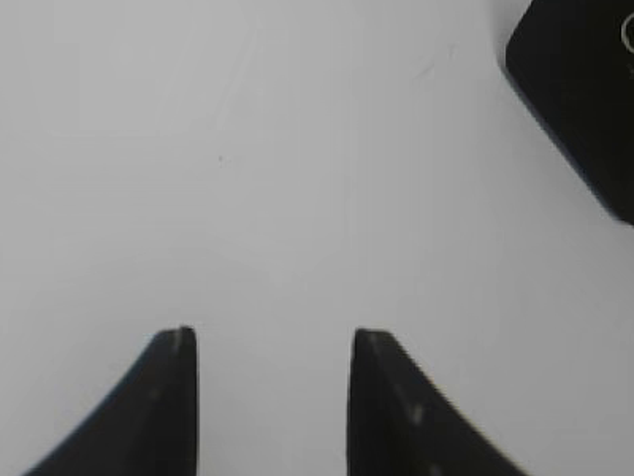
Between point [78, 270] and point [565, 80], the object deeper in the scene is point [565, 80].
Between point [257, 376] and point [400, 378], the one that comes first in depth is point [400, 378].
The camera's distance to point [406, 232] comes out to 42.4 cm.
The depth of point [292, 473] is 33.9 cm.
